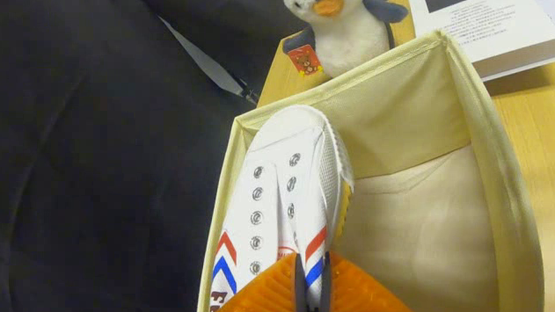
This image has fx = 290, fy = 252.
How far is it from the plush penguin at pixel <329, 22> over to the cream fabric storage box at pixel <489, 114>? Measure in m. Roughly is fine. That's roughly 0.27 m.
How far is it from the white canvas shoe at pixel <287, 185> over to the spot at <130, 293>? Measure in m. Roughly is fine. That's roughly 0.81 m.
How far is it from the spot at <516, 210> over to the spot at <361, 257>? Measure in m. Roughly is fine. That's roughly 0.21 m.
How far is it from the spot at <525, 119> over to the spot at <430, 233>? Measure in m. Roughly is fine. That's roughly 0.18 m.
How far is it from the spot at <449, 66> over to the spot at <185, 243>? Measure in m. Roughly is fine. That's roughly 0.87 m.
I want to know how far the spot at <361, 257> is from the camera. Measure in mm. It's roughly 283 mm from the lens.
